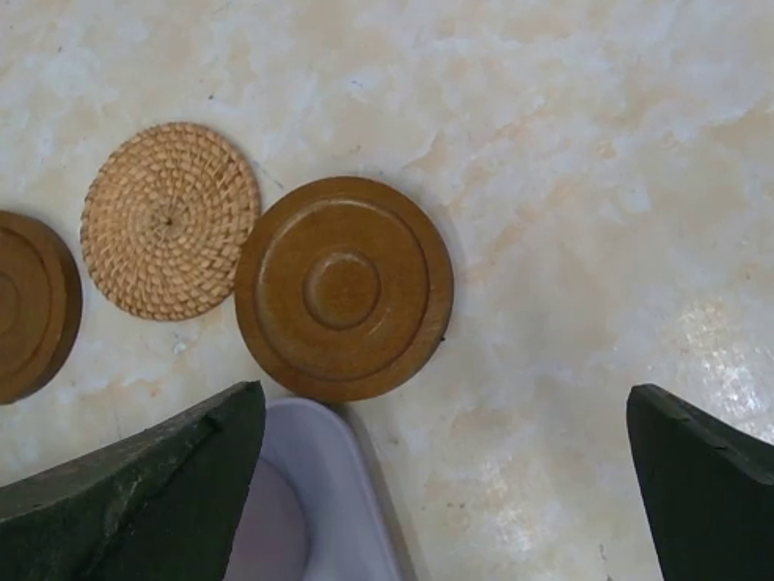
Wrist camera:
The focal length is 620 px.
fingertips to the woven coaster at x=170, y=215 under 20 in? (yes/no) Yes
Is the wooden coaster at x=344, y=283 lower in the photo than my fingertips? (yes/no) No
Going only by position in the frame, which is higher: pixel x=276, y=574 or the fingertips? The fingertips
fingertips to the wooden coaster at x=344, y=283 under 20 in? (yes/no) Yes
